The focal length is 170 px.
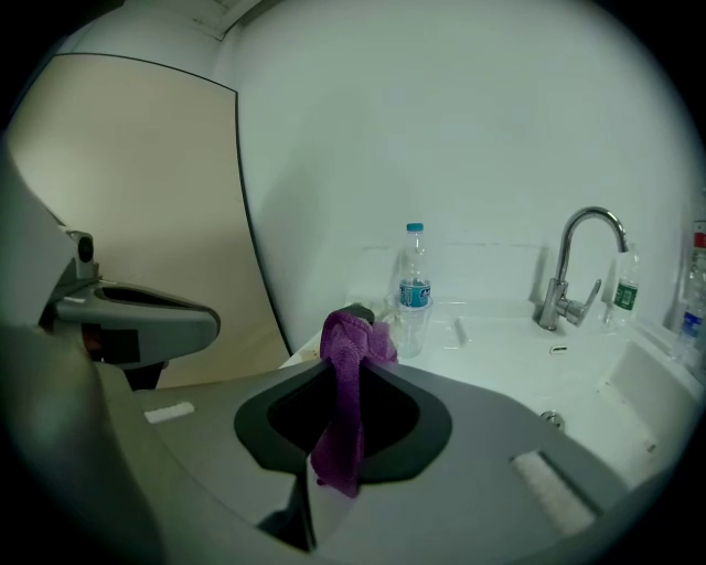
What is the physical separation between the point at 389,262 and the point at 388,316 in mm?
133

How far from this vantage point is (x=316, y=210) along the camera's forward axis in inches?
17.66

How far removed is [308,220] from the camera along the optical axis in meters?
0.466

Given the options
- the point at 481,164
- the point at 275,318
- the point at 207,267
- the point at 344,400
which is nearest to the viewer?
the point at 344,400

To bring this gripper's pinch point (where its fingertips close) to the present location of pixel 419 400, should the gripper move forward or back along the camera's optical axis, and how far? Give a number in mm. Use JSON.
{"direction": "back", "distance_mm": 54}

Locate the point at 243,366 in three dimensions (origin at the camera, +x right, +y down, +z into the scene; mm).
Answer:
(-357, 287, 451)

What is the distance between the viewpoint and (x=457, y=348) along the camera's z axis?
0.889 feet

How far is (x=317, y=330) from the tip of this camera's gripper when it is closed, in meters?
0.476

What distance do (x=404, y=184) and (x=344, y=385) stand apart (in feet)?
1.324

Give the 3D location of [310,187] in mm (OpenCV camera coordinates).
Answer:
(-121, -266, 438)

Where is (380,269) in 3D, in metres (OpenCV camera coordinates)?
(0.070, -0.024, 0.421)

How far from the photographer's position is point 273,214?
1.678 feet

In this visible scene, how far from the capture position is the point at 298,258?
1.676 feet

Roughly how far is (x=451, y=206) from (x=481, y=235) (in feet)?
0.305

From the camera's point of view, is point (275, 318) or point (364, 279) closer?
point (364, 279)

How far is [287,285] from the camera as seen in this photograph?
55.5 cm

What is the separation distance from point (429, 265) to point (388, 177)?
0.232 metres

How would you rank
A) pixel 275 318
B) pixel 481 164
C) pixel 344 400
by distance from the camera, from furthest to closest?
pixel 275 318 → pixel 481 164 → pixel 344 400

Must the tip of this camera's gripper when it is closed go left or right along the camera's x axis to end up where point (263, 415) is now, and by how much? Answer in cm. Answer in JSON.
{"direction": "left", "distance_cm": 2.3}

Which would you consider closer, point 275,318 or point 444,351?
point 444,351

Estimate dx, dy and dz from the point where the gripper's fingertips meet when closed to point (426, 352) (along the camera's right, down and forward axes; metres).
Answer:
(0.143, 0.082, 0.172)

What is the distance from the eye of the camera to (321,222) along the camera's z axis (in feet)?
1.481

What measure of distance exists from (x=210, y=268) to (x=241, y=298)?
13.8 centimetres

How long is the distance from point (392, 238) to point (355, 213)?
114 millimetres

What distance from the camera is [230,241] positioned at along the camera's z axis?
0.484 metres

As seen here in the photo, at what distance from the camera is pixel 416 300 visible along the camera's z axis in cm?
30.6
